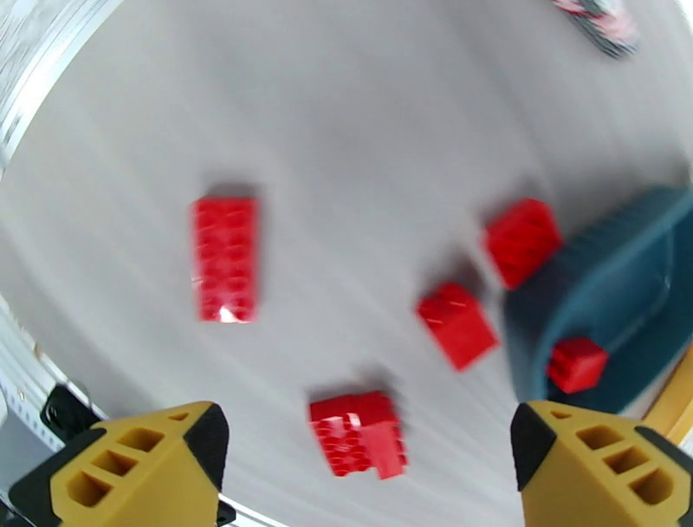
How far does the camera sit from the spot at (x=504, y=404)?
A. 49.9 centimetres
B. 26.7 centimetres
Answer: B.
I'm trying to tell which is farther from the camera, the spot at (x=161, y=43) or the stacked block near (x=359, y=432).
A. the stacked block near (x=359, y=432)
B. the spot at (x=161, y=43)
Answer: A.
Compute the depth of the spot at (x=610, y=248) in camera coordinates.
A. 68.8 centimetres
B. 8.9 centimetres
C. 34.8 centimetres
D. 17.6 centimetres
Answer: D.
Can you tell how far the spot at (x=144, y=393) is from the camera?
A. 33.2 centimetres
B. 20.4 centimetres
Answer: B.
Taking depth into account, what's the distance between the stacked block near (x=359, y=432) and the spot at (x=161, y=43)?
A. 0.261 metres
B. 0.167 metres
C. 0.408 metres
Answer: A.
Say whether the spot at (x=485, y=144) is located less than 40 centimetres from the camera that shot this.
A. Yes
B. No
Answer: A.
